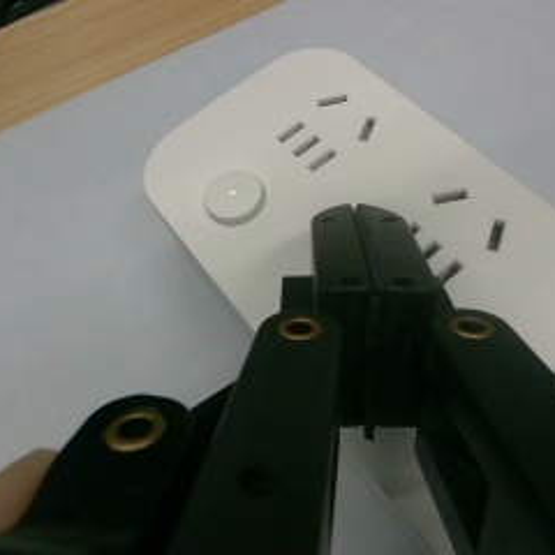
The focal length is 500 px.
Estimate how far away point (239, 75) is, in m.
0.191
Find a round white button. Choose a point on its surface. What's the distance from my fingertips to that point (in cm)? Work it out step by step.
Where the fingertips would meet: at (364, 286), depth ≈ 11.2 cm
Round white button: at (234, 195), depth ≈ 12.7 cm
Ahead = object depth - fingertip depth = 12.7 - 11.2 = 1.5 cm
Right of the fingertips ≈ -3.1 cm
Down from the fingertips ≈ -2.3 cm
Total distance = √(ahead² + right² + down²) = √(1.5² + (-3.1)² + (-2.3)²) = 4.1 cm
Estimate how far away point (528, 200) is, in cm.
11.7
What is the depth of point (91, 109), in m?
0.194
